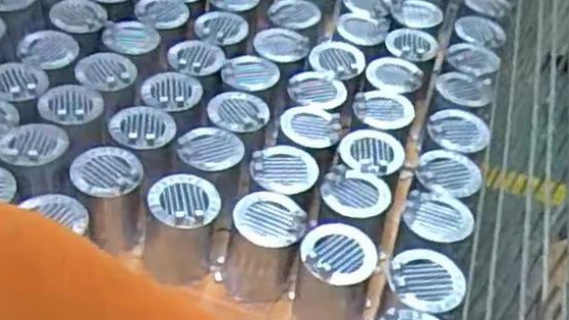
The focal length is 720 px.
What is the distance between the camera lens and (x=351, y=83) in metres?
1.106

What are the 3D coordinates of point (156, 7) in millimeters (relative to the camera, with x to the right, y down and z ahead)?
(-211, -251, 1181)

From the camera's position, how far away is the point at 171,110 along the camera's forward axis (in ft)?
3.305

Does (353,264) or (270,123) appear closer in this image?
(353,264)

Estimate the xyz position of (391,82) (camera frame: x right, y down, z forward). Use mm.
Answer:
(166, -121, 1127)

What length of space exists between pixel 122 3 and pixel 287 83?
31.7 cm

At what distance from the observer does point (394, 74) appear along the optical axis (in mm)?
1131

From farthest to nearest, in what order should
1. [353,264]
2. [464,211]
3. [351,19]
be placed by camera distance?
[351,19], [464,211], [353,264]

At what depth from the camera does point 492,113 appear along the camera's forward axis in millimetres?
1100

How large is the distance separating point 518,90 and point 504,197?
0.232 meters

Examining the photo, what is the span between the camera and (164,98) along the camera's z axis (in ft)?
3.296

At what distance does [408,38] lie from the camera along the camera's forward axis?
119.7cm

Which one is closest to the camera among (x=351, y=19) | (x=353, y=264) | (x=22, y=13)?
(x=353, y=264)

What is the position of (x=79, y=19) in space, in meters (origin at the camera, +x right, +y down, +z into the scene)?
(-0.323, -0.221, 1.127)

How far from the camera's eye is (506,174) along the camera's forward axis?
95.7cm

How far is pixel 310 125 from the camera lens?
1028mm

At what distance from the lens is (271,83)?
3.570 feet

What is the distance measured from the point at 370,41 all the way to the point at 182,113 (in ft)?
1.223

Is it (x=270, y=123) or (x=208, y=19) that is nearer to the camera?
(x=270, y=123)

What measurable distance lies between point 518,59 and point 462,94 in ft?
0.306

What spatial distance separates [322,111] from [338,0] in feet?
0.903

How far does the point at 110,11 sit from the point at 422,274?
679 millimetres

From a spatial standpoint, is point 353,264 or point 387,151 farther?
point 387,151
